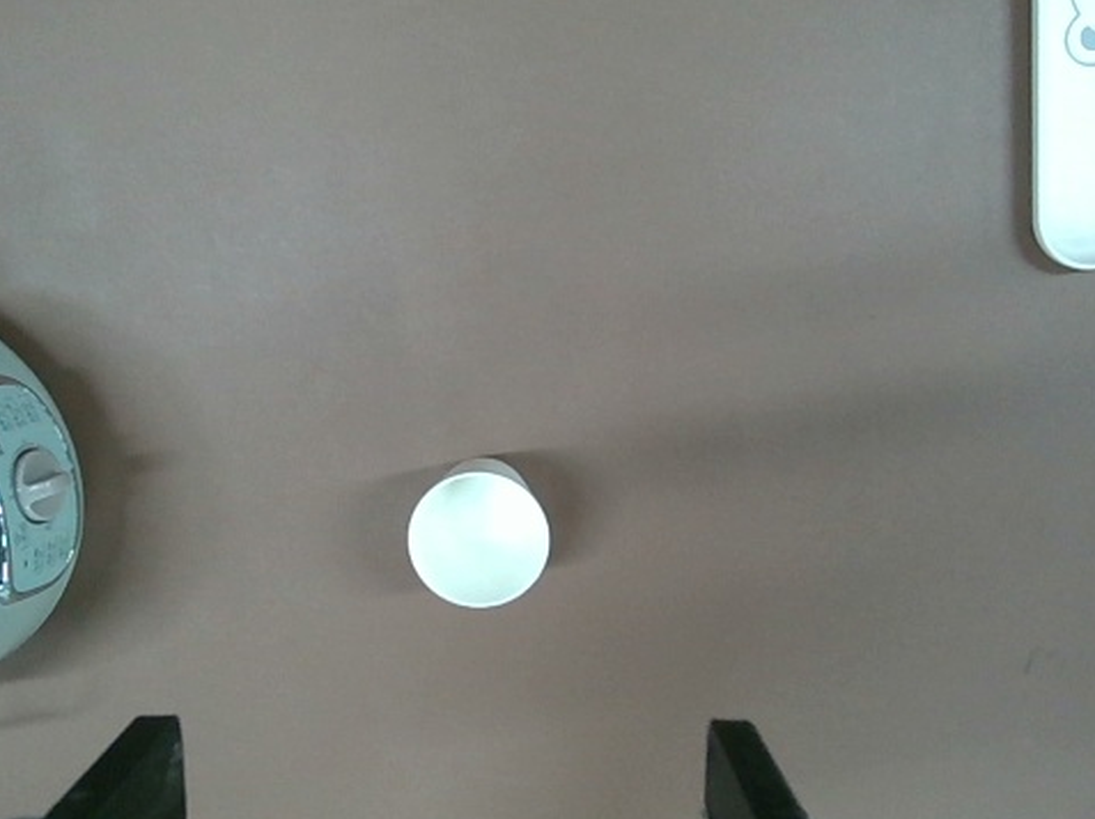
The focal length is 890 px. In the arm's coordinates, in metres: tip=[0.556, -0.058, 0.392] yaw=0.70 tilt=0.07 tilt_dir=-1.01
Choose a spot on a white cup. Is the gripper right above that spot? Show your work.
White cup: at (476, 531)
Where the gripper would land: (490, 432)
Gap right in the picture ≈ -0.006 m
Gap up in the picture ≈ -0.042 m
Picture right, in the arm's axes = (cos(yaw), sin(yaw)) = (cos(0.70), sin(0.70)) = (0.765, 0.644)
Picture up, in the arm's axes = (-sin(yaw), cos(yaw)) = (-0.644, 0.765)
Move = gap right × picture right + gap up × picture up = -0.006 × (0.765, 0.644) + (-0.042) × (-0.644, 0.765) = (0.022, -0.036) m
Target = tip + move = (0.556, -0.058) + (0.022, -0.036) = (0.578, -0.094) m
Distance to move = √(0.022² + (-0.036)²) = 0.042 m
Lined up (within 0.02 m)? 0.042 ≥ 0.02, so no
